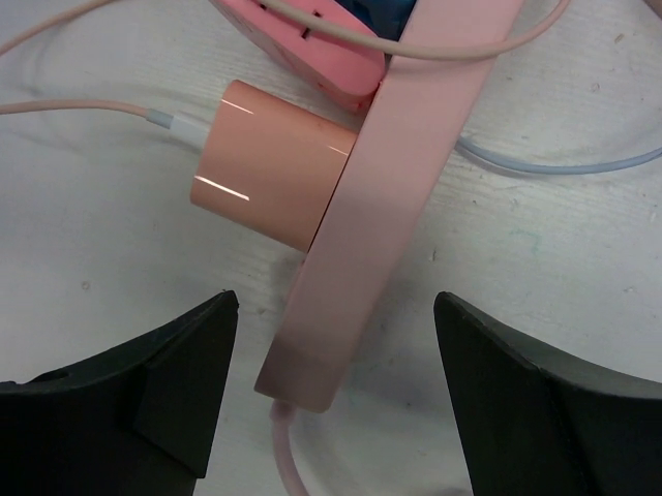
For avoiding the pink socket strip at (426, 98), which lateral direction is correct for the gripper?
left
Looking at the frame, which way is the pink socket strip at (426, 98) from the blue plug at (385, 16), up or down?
down
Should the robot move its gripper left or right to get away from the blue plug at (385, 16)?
left
